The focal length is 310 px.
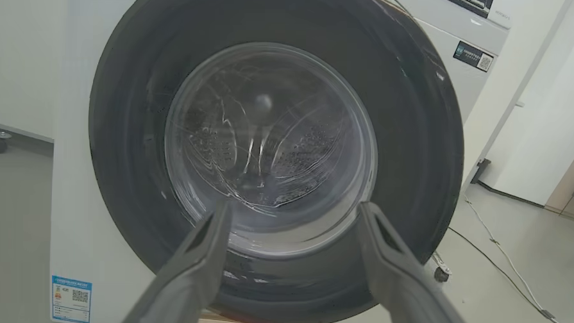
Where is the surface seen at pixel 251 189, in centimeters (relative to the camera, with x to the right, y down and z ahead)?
(-5.9, 4.8, 52.2)

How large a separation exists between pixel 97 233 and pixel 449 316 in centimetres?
55.4

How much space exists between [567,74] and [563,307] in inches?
92.50

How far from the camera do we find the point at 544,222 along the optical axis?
281.1 cm

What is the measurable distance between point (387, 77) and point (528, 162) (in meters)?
3.591

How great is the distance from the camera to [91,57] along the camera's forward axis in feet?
1.364

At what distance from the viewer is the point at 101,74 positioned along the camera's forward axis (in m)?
0.401

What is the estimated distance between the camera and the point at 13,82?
3.269ft

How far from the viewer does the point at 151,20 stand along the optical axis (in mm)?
378

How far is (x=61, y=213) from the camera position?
48.1 cm

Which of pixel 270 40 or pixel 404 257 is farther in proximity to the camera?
pixel 270 40

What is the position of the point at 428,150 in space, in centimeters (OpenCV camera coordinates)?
(15.9, -1.2, 34.5)

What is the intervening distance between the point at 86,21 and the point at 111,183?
0.209 m

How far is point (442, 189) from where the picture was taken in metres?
0.348

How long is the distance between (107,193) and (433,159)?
42.8 centimetres

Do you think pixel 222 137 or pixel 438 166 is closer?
pixel 438 166

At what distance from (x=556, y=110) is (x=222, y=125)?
11.730ft

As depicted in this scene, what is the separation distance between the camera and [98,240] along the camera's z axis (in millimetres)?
500

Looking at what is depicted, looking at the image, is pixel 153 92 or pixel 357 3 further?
pixel 153 92

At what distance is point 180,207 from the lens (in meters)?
0.476

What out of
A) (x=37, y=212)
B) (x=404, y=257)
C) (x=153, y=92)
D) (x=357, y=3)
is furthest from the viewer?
(x=37, y=212)

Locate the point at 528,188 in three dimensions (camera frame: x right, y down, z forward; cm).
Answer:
(258.1, 29.0, 318.5)

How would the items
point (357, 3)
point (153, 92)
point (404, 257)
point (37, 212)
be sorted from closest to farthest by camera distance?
point (404, 257)
point (357, 3)
point (153, 92)
point (37, 212)
